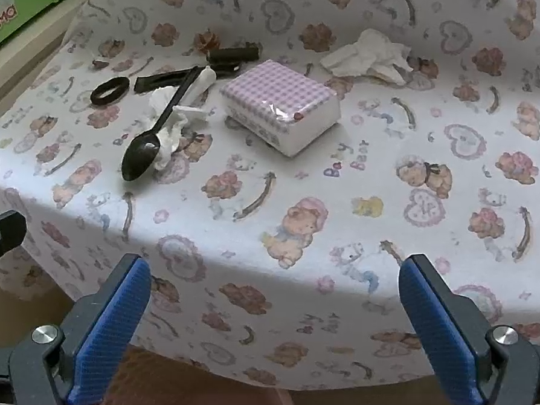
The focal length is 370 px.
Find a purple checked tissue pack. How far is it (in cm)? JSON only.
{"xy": [282, 105], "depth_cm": 24.1}
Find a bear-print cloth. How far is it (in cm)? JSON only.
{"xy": [337, 174], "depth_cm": 23.5}
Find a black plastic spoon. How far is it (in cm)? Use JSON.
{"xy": [151, 141], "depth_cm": 24.4}
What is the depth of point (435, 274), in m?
0.097
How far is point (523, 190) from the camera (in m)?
0.207
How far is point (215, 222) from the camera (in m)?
0.217
